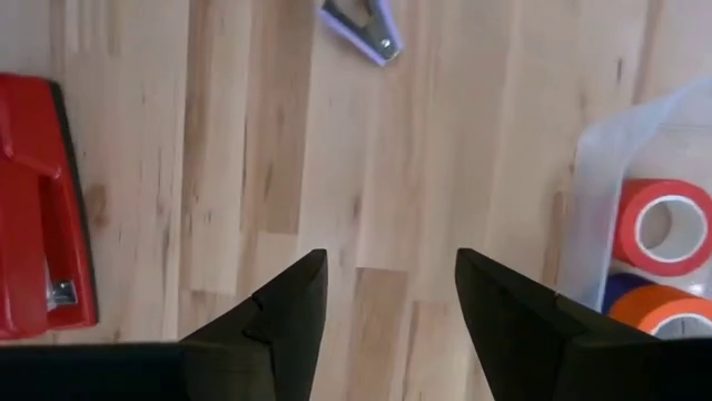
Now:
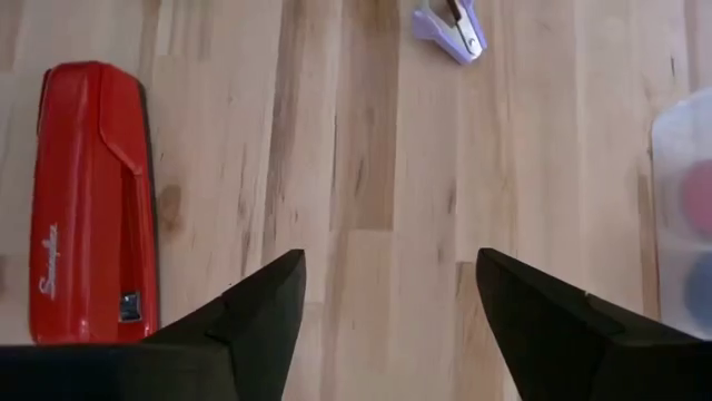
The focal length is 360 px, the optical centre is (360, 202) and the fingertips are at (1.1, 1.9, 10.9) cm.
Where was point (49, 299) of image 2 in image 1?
out of view
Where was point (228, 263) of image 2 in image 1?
[151, 257]
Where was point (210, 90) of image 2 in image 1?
[124, 89]
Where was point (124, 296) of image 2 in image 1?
[58, 284]
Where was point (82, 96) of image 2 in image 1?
out of view
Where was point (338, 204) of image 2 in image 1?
[248, 206]
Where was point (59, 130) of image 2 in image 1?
out of view
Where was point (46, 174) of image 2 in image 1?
out of view
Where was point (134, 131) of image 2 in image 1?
[48, 138]
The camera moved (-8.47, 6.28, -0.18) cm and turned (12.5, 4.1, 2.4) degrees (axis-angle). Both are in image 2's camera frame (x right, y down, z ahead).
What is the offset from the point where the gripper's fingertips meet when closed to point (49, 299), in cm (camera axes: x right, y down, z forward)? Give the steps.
Match in image 1: out of view, so can't triangulate
Depth ≈ 17.7 cm
Right of the camera ≈ -15.5 cm
Down from the camera ≈ 4.8 cm
Offset = (right, down, depth) − fingertips = (-15.5, 4.8, 17.7) − (1.1, 1.9, 10.9) = (-16.6, 2.9, 6.8) cm
Would the fingertips close on that exact spot? no
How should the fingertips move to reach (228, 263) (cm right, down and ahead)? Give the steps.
Match in image 1: (151, 257)
Lens distortion: small
Without the rotation = (151, 257) rotated by (-12.5, -4.1, -2.4) degrees = (104, 357)
Disparity in x = 104 − 228 = -124 px
Pixels from centre = 104 − 360 = -256 px
Depth = (focal length × move right − pixels from centre × move ahead) ÷ disparity = (360 × (-8.47) − (-256) × (-0.18)) ÷ (-124) = (-3049.2 − 46.08) ÷ (-124) = -3095.28 ÷ (-124) = 25.0 cm
Right of the camera = (x − centre x) × depth ÷ focal length = (228 − 360) × 25.0 ÷ 360 = -9.2 cm
Down from the camera = (y − centre y) × depth ÷ focal length = (263 − 202) × 25.0 ÷ 360 = 4.2 cm
Offset = (right, down, depth) − fingertips = (-9.2, 4.2, 25.0) − (1.1, 1.9, 10.9) = (-10.3, 2.3, 14.1) cm
Would the fingertips close on that exact spot? no
